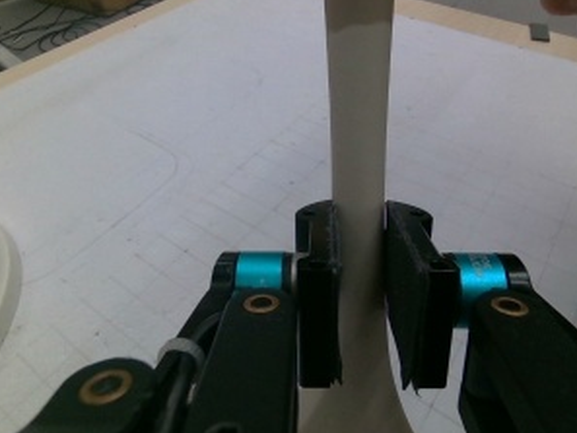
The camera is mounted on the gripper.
<question>In this picture, how far from the camera is the spot at pixel (358, 360), in cm? Digits only.</question>
<answer>10.0</answer>
<question>Determine the distance from the spot at pixel (305, 123) to the spot at pixel (327, 197). In cm, please. Digits only.</question>
<answer>8.8</answer>
<question>Estimate the camera's range to the spot at pixel (377, 125). In cm, please. Digits only.</question>
<answer>9.1</answer>
<question>Estimate the camera's range to the spot at pixel (117, 331). In cm, please. Digits only.</question>
<answer>23.6</answer>
<question>What's the distance between the spot at pixel (377, 125) and the spot at pixel (82, 311), in cm? Digits only.</question>
<answer>21.8</answer>
<question>How far from the camera would you say the spot at pixel (82, 311) is, in cm? Digits only.</question>
<answer>24.6</answer>
